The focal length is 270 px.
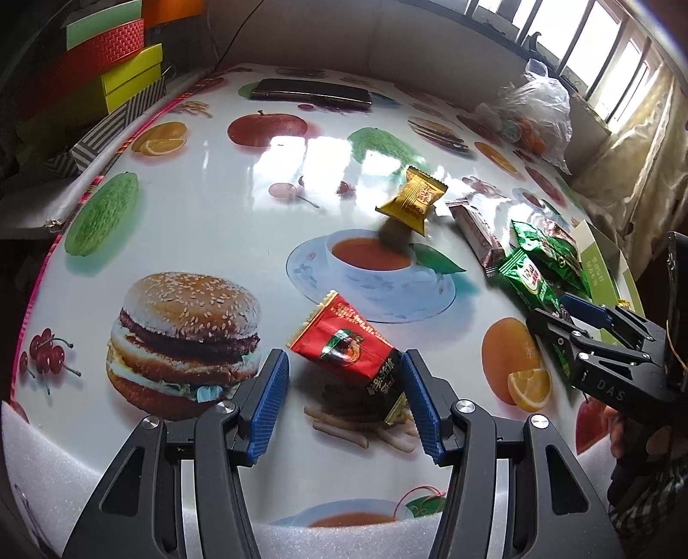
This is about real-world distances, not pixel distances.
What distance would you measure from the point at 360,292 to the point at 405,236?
0.198 ft

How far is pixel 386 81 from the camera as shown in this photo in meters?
0.397

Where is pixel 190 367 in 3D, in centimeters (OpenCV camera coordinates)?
(-7.6, 4.0, 11.3)

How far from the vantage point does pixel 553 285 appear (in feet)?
0.660

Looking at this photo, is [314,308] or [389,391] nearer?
[389,391]

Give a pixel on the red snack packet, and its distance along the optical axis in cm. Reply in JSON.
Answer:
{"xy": [344, 344], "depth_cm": 12.1}

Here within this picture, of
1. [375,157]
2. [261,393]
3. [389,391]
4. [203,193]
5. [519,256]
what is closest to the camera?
[261,393]

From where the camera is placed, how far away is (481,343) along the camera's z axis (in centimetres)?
15.3

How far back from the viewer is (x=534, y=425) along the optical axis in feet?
0.193

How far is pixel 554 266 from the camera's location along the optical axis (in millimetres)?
203

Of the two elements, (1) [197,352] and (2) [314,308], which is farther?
(2) [314,308]

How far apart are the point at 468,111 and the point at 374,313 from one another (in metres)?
0.542

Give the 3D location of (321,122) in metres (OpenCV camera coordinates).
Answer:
(-0.023, -0.182, 0.248)

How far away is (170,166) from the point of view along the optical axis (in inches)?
6.94

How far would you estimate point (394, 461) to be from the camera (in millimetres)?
111

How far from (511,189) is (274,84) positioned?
0.352 meters

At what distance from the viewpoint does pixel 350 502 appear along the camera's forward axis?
3.83 inches

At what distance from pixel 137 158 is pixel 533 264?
1.250ft
